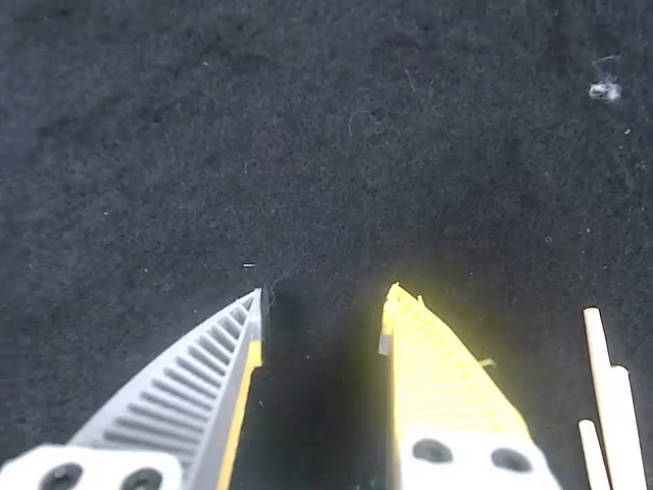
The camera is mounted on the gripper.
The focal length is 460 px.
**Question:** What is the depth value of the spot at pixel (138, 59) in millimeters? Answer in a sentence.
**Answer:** The camera's distance to the spot at pixel (138, 59) comes out to 117 mm.

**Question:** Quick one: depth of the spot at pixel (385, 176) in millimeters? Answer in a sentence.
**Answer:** Seen from the camera, the spot at pixel (385, 176) lies at a depth of 133 mm.

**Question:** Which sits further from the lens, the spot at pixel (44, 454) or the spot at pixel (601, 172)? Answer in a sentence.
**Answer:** Comparing how far the spot at pixel (601, 172) and the spot at pixel (44, 454) are from the camera, the farther is the spot at pixel (601, 172).

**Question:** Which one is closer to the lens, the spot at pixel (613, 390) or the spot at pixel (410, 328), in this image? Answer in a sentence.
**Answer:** Between the spot at pixel (410, 328) and the spot at pixel (613, 390), the nearer to the camera turns out to be the spot at pixel (410, 328).

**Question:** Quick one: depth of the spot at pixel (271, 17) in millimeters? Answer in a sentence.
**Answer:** Along the camera's viewing axis, the spot at pixel (271, 17) is 122 mm out.

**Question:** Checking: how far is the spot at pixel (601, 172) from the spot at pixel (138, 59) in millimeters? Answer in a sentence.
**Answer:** The straight-line distance between the spot at pixel (601, 172) and the spot at pixel (138, 59) is 140 mm.

